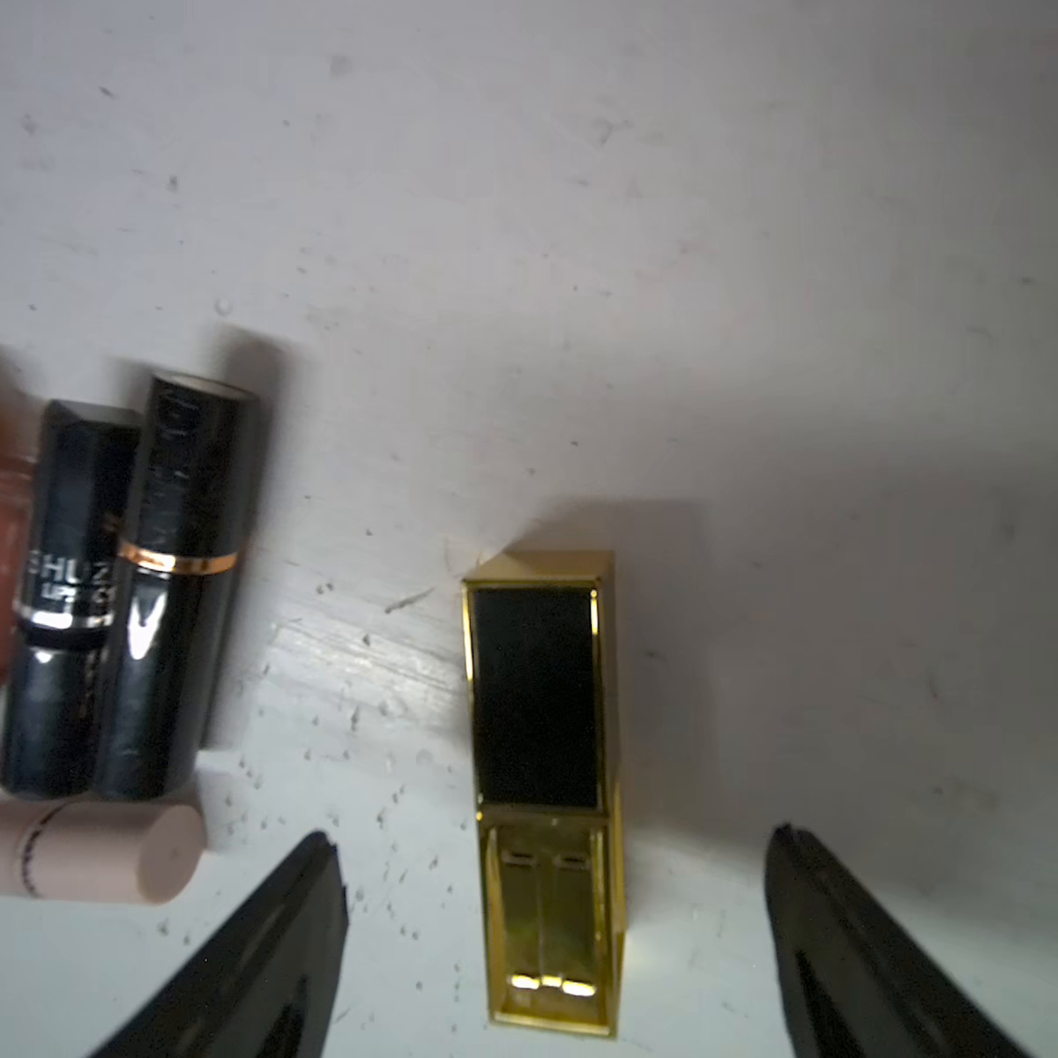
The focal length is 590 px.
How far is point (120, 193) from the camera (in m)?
0.119
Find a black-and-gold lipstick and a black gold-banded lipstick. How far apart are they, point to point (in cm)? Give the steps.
Black-and-gold lipstick: at (541, 597), depth ≈ 9.4 cm
Black gold-banded lipstick: at (194, 465), depth ≈ 10.7 cm
Gap across the image ≈ 6.6 cm
Depth gap = 10.7 − 9.4 = 1.3 cm
Straight-line distance = √(gap across the image² + depth gap²) = √(6.6² + 1.3²) = 6.7 cm
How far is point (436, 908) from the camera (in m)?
0.128
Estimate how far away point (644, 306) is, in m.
0.105
